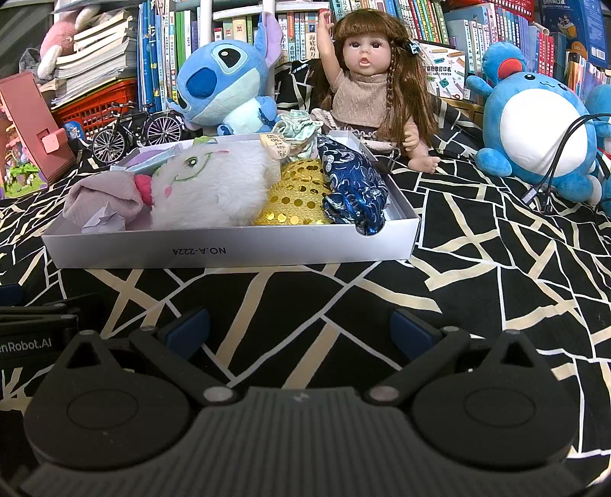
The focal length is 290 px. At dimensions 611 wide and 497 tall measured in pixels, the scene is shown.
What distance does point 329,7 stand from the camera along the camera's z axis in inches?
14.17

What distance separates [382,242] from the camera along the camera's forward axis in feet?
0.614

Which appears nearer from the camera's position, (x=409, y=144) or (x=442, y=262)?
(x=442, y=262)

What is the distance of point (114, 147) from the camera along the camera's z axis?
41.7 centimetres

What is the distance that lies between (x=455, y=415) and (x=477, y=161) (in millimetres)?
421

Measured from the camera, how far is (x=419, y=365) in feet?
0.226

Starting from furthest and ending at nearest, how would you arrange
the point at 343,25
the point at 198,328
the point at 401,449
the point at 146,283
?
1. the point at 343,25
2. the point at 146,283
3. the point at 198,328
4. the point at 401,449

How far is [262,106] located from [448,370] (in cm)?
38.5

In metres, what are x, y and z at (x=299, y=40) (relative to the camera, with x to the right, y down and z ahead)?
(-0.005, -0.361, 0.411)

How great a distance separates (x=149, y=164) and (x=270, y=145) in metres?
0.131

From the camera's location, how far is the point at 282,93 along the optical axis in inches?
17.47

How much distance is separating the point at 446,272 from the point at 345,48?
1.066 feet

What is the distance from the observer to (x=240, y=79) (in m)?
0.332

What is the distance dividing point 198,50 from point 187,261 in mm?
330

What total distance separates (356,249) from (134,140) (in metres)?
0.465

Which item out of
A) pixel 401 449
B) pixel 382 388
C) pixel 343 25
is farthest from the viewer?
pixel 343 25

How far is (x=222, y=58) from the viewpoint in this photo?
0.312m

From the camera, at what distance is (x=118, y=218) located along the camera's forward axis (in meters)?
0.194

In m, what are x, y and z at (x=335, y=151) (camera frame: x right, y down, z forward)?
(0.025, -0.069, 0.204)

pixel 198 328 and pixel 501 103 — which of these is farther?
pixel 501 103

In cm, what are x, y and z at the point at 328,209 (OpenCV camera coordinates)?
(1.7, -2.2, 18.0)

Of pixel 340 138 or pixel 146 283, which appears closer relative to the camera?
pixel 146 283

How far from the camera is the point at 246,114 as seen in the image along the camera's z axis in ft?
1.200
